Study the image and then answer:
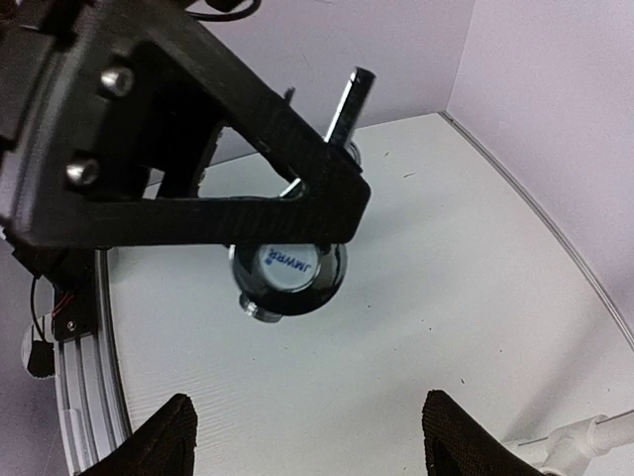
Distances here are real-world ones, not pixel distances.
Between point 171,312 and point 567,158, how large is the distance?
2.226ft

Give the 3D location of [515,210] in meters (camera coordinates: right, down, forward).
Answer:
(0.366, -0.050, 0.530)

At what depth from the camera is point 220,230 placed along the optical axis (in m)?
0.08

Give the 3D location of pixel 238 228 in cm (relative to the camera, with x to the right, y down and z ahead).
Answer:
(-1.7, -0.2, 8.1)

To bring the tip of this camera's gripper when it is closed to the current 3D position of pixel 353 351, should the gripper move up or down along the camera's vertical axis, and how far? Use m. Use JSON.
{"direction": "down", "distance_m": 0.083}

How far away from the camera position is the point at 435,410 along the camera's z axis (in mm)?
84

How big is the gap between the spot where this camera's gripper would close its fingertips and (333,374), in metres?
0.30

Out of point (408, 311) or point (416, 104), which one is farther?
point (416, 104)

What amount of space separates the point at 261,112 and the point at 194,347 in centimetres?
37.5

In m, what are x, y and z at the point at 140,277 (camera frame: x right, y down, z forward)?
(-0.242, 0.054, 0.445)

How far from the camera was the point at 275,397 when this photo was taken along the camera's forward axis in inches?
14.01

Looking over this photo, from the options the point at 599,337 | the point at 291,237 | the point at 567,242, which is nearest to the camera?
the point at 291,237

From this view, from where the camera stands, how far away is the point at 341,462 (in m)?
0.31

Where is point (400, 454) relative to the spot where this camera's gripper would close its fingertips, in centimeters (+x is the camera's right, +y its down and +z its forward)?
(9.8, 18.6, 22.1)

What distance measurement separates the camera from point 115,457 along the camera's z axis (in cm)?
5.7

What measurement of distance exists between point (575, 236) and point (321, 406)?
528 mm

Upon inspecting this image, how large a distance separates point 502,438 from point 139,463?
41.7 centimetres

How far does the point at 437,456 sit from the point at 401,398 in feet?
1.01

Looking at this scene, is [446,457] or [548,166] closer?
[446,457]

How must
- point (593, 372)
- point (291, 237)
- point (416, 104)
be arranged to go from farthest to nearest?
point (416, 104)
point (593, 372)
point (291, 237)

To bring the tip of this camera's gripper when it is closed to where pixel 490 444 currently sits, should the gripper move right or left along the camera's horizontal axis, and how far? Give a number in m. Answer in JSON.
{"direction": "right", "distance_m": 0.039}

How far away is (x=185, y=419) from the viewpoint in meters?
0.09

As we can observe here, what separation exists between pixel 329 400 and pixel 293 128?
347 mm

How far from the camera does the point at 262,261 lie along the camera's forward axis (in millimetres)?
97

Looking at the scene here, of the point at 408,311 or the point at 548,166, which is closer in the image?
the point at 408,311

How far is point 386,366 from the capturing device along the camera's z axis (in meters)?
0.38

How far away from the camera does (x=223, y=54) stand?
0.07m
